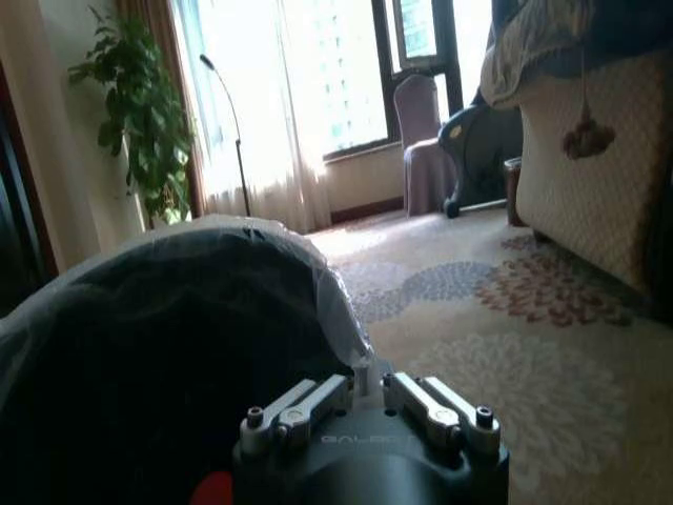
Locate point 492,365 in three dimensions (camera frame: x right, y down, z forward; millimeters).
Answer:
(347, 178, 766)

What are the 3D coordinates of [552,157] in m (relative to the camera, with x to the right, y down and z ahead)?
(0.718, -0.256, 1.139)

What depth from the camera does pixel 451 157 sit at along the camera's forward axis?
2334 millimetres

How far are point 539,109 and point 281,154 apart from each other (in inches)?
91.50

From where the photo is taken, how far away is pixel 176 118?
9.191 feet

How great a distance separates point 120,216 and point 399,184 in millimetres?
2338

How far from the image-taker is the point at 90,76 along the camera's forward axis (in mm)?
2561

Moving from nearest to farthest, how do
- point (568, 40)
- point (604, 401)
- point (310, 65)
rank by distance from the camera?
1. point (604, 401)
2. point (568, 40)
3. point (310, 65)

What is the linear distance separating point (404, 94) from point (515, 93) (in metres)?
2.07

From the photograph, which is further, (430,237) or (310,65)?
(310,65)

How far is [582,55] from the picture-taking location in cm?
71.5

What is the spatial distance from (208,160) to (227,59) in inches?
28.40

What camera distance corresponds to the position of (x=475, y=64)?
303.7cm

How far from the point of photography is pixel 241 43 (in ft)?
10.31

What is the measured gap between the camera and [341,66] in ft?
10.62

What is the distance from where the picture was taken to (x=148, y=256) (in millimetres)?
225

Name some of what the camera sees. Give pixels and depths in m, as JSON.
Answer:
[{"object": "trash bin", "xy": [158, 347], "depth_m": 0.221}]

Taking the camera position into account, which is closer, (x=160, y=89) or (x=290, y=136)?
(x=160, y=89)
